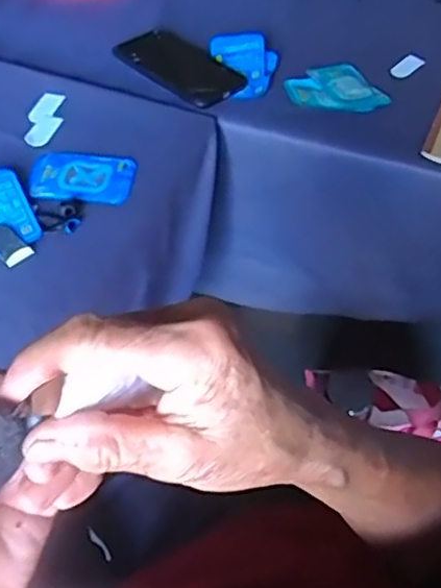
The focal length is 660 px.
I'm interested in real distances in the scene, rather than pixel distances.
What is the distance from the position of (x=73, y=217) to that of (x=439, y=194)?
0.38 metres

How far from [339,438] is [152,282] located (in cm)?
40.4

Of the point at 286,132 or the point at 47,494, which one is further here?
the point at 286,132

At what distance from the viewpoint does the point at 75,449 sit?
0.768ft

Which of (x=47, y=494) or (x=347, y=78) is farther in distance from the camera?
(x=347, y=78)

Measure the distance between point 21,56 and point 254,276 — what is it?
1.252ft

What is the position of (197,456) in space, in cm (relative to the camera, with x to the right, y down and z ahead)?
(-0.8, 5.9, 24.1)

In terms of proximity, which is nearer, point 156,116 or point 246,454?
point 246,454

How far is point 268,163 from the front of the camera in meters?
0.74

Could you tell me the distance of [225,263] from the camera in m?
0.87

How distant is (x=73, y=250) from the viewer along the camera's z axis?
583 millimetres

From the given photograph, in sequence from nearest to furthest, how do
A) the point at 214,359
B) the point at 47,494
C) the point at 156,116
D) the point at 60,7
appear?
the point at 214,359 → the point at 47,494 → the point at 156,116 → the point at 60,7

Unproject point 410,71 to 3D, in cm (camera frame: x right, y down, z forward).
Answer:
(22.7, -26.5, 77.0)

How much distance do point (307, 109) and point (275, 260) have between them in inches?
8.17

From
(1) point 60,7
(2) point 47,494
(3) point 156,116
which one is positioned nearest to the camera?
(2) point 47,494

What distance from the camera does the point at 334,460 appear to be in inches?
10.80

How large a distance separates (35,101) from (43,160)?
105mm

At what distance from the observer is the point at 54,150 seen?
678mm

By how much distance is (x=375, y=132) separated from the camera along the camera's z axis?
705 mm

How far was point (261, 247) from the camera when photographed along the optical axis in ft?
2.78

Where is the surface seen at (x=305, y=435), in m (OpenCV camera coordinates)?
(0.035, 0.057, 0.262)

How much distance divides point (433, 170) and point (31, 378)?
0.55 meters

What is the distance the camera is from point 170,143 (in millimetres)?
677
